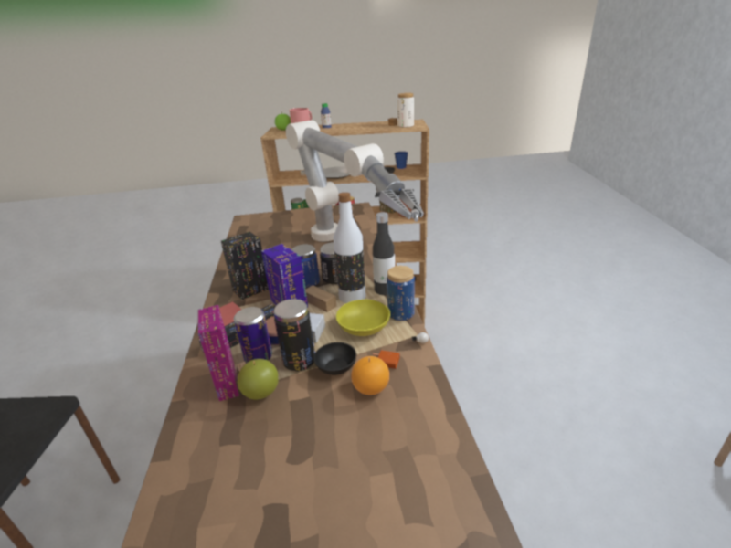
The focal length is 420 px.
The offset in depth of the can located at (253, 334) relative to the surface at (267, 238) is -65cm.
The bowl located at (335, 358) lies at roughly 96cm from the camera.
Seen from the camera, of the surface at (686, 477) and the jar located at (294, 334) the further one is the surface at (686, 477).
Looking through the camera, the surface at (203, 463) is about 75cm away.
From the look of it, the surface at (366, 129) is 200cm from the camera.
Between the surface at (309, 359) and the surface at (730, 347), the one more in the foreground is the surface at (309, 359).
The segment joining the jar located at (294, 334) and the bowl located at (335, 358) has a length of 13cm.
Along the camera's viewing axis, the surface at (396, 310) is 106cm out.
